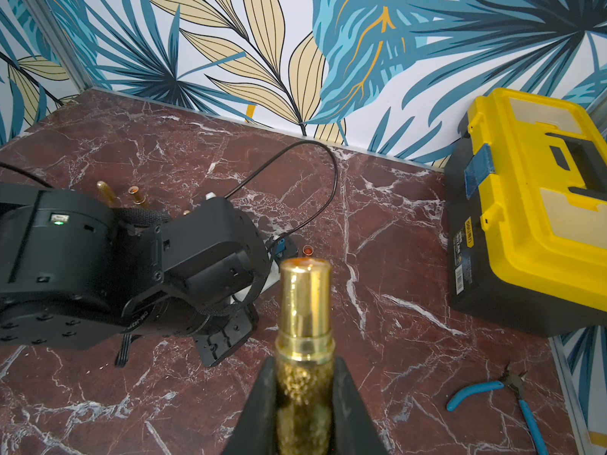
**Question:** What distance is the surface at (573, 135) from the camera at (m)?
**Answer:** Roughly 0.387 metres.

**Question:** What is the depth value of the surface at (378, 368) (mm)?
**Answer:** Roughly 358 millimetres.

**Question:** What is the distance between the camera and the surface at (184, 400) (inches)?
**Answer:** Roughly 12.8 inches.

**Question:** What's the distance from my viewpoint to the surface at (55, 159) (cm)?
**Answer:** Roughly 54.7 centimetres.

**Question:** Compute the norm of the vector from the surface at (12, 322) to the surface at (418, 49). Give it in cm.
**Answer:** Roughly 61.1 centimetres.

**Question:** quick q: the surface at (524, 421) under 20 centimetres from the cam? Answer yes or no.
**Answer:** No.

